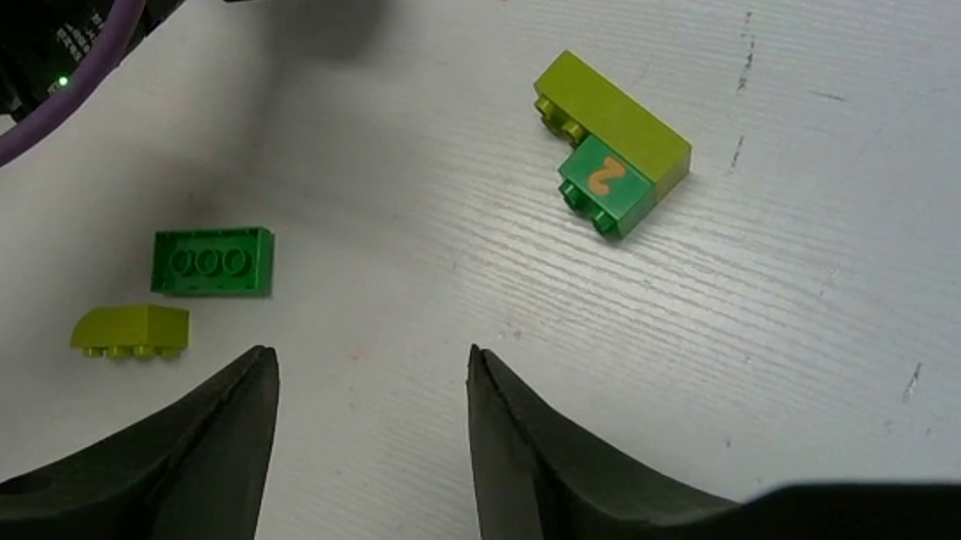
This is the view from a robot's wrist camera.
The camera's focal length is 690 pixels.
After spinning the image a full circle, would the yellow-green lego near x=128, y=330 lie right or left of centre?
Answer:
Left.
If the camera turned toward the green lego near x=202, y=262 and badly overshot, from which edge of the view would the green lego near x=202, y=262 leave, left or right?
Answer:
Right.
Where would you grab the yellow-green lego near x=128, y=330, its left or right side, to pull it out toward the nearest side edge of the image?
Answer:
Left.
